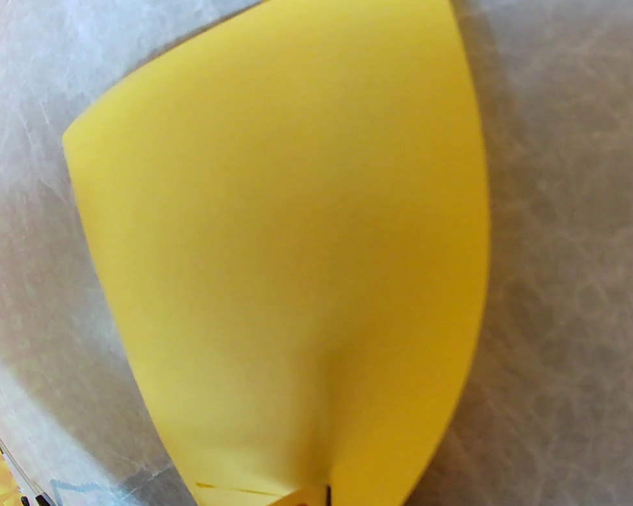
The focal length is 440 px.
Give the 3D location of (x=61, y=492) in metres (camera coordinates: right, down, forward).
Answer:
(-0.214, 0.194, 0.266)

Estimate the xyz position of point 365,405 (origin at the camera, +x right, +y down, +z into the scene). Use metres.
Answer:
(0.009, 0.029, 0.078)

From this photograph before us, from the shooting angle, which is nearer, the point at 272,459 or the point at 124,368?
the point at 272,459

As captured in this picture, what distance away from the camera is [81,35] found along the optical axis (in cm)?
10.7

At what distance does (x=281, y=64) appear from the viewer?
7.1cm

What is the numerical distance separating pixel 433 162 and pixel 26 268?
184 millimetres

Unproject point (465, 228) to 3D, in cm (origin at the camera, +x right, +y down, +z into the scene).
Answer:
(2.2, -0.4, 6.2)

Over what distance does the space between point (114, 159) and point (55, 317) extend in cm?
9.1

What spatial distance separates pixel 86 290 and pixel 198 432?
0.205 ft

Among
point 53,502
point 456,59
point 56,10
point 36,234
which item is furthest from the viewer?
point 53,502

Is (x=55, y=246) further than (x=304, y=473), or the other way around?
(x=55, y=246)

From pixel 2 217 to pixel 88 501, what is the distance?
0.614ft

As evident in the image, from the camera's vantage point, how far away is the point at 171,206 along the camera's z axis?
0.093 m

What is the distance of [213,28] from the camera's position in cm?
7.9

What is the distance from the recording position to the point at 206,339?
9.6cm

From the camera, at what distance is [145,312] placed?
0.108 m

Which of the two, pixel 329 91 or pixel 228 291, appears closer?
pixel 329 91

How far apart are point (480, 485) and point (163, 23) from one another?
0.395 ft

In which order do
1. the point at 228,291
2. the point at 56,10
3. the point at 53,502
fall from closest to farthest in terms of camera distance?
the point at 228,291
the point at 56,10
the point at 53,502

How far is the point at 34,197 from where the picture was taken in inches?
5.66

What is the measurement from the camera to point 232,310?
0.294 ft

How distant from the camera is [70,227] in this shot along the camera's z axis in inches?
5.06

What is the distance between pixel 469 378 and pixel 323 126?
48 millimetres
